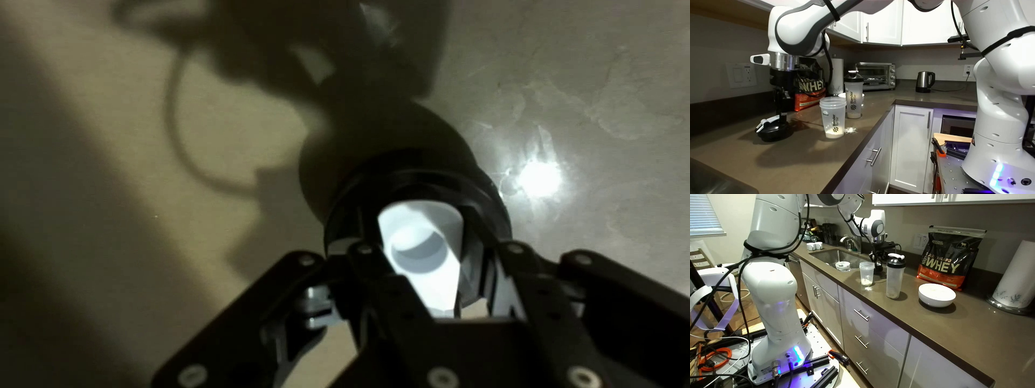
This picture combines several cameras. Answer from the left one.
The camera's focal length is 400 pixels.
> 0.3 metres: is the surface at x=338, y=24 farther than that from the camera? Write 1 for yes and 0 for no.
0
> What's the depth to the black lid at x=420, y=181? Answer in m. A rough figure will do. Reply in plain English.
Close to 0.18 metres.
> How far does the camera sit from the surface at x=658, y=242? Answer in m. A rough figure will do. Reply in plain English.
Around 0.23 metres.
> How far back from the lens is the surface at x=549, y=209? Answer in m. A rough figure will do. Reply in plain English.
0.23 metres.
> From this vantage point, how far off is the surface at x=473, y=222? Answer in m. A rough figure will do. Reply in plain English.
That's 0.15 metres.
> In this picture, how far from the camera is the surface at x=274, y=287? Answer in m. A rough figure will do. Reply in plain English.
Estimated at 0.11 metres.
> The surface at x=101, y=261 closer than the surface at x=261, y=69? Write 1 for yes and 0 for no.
0
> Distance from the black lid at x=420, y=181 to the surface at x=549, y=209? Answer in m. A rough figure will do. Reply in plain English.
Looks like 0.10 metres.
